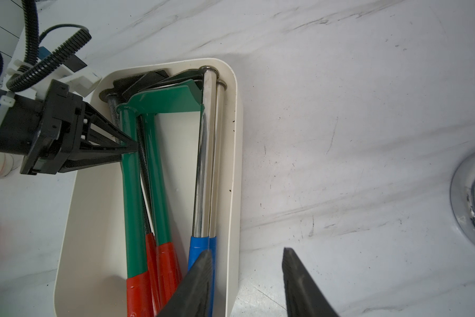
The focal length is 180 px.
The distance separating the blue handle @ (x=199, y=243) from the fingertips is 6.5 in.
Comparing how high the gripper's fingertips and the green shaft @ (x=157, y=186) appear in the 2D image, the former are lower.
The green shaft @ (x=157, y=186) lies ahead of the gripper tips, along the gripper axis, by 6.9 in.
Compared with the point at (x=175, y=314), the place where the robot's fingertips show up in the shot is higher.
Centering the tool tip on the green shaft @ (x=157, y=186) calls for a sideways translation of 5.8 in to the left.
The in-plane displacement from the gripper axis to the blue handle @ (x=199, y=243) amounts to 2.5 in to the left and 4.5 in down.
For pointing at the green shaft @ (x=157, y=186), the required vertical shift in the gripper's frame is down.
